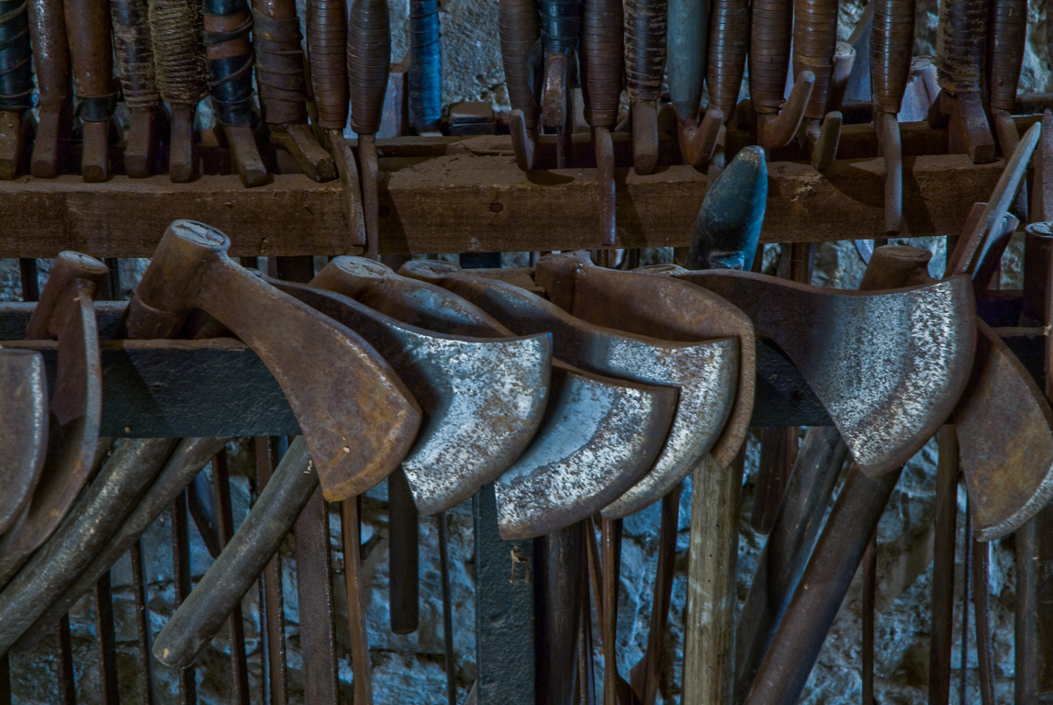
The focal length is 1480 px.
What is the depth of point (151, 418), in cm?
88.8
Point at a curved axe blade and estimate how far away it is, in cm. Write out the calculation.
Location: (558, 424)
Opposite edges: (341, 257), (624, 487)
Size in the image = √((624 - 341)² + (487 - 257)²) = 365 px
Physical size ≈ 22.0 cm
Distance from the camera = focal length · physical size / size in the image = 1480 · 22.0 / 365 = 89.2 cm
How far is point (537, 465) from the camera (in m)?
0.894
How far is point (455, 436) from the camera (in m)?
0.862
